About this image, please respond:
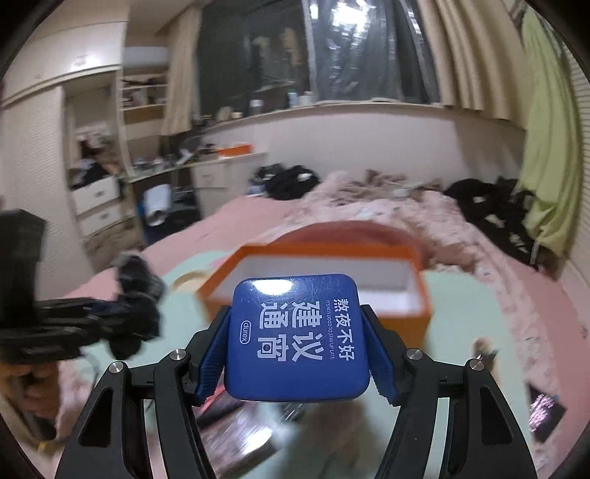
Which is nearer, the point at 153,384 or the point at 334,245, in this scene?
the point at 153,384

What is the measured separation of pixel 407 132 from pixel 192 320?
132.7 centimetres

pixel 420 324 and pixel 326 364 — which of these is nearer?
pixel 326 364

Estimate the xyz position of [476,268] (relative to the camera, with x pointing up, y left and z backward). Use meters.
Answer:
(-0.056, -0.551, -0.528)

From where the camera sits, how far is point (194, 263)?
446 millimetres

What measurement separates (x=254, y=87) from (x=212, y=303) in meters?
1.869

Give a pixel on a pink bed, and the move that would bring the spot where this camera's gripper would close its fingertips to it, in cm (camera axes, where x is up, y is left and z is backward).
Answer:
(368, 206), offset (16.0, -20.2, -47.1)

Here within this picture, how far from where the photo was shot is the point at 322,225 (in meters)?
0.505

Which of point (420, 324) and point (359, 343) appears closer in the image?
point (359, 343)

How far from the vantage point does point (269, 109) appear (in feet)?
4.775

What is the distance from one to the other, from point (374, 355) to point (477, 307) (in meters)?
0.263

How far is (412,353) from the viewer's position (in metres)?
0.075

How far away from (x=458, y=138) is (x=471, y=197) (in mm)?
336

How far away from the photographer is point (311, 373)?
0.083 meters

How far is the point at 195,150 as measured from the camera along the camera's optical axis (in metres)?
1.746

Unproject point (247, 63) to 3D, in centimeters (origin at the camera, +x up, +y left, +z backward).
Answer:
(157.4, 40.2, -140.3)

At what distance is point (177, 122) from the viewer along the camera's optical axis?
1.536 meters

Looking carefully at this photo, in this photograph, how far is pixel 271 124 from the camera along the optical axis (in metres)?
1.453
